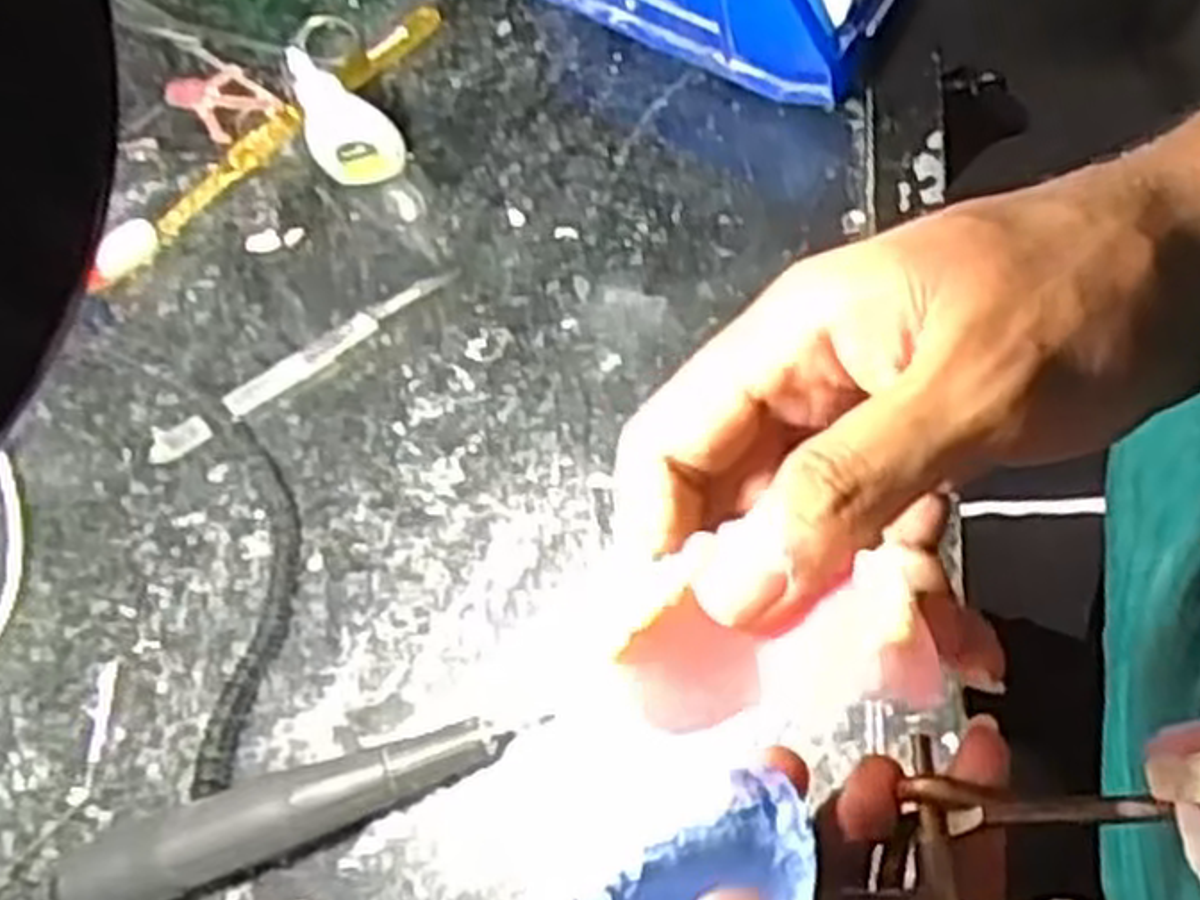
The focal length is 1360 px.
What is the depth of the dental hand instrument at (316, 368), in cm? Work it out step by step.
Edge pixels: (147, 457), (449, 282)
True size ≈ 14.3 cm
Apparent size = √((449 - 147)² + (457 - 282)²) = 349 px
Distance = focal length · true size / apparent size = 1360 · 14.3 / 349 = 55.7 cm
